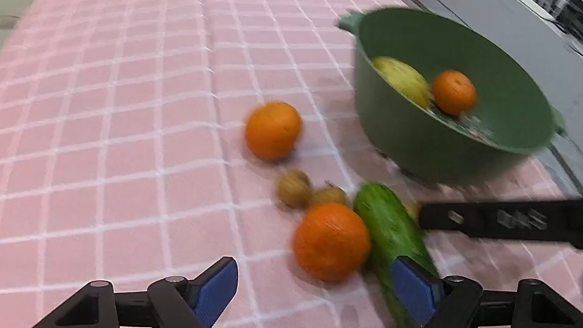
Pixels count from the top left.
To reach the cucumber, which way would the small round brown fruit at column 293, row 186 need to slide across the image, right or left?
right
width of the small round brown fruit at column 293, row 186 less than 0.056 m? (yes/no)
yes
